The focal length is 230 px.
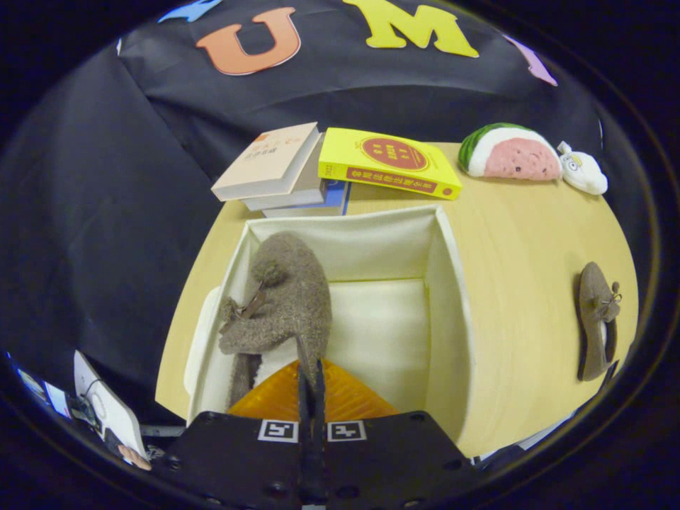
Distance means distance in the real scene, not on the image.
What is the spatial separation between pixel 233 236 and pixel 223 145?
1.693ft

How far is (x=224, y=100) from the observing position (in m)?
0.512

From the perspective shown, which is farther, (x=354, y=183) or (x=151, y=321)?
(x=151, y=321)

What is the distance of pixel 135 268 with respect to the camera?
530mm

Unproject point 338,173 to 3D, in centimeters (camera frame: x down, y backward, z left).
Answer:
(-16.3, -37.9, 0.1)

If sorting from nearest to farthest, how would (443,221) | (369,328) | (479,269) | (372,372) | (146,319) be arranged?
(443,221), (372,372), (369,328), (479,269), (146,319)

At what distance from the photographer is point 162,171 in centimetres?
57.9

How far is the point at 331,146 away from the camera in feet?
1.281

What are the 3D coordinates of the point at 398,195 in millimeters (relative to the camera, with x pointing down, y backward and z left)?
(-136, -438, -120)

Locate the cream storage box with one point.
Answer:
(445,297)

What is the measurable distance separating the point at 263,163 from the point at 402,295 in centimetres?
37.0

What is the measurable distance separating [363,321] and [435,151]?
1.495 ft

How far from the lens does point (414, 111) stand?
549mm

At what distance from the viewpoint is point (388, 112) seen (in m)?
0.568

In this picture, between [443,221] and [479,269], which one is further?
[479,269]

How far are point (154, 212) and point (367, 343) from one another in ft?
2.640

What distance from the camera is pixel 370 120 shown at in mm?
598

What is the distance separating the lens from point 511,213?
0.358 m
